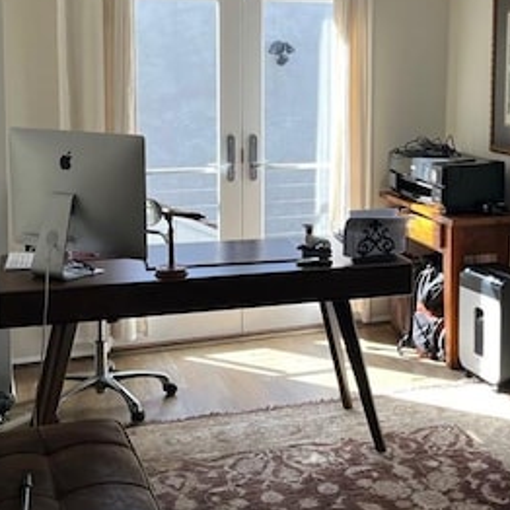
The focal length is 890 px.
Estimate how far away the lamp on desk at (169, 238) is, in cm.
321.0
